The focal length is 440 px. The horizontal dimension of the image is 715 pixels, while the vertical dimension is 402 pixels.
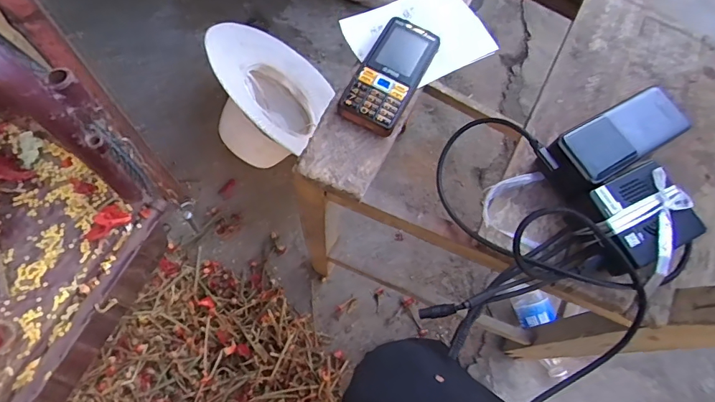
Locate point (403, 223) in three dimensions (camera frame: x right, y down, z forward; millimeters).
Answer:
(44, 22, 425)

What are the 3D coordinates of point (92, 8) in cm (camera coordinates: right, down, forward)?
(-58.8, -42.8, 98.3)

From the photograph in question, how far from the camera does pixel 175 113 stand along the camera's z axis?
0.890 m

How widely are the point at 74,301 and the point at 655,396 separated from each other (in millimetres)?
878

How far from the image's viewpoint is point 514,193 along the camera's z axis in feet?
1.339

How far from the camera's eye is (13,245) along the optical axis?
1.321ft

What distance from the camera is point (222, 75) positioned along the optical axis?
2.185 ft

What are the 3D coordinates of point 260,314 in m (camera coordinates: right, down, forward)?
(-0.160, 0.186, 0.726)

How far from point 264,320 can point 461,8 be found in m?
0.536

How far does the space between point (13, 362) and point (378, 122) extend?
370mm

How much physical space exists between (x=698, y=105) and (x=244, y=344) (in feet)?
2.115

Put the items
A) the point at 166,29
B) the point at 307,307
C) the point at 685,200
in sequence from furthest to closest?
the point at 166,29 → the point at 307,307 → the point at 685,200

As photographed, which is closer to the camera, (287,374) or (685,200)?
(685,200)

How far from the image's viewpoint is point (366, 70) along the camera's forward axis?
1.388ft

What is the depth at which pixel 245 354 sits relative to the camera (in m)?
0.674

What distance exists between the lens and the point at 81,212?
1.365 ft

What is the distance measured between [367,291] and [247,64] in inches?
17.86

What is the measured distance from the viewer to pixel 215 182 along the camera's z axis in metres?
0.845

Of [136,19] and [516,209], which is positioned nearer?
[516,209]

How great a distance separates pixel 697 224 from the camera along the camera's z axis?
356 millimetres

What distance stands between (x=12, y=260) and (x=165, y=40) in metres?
0.708

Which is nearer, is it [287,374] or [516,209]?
[516,209]

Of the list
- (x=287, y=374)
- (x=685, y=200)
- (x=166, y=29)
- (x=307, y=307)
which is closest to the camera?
(x=685, y=200)
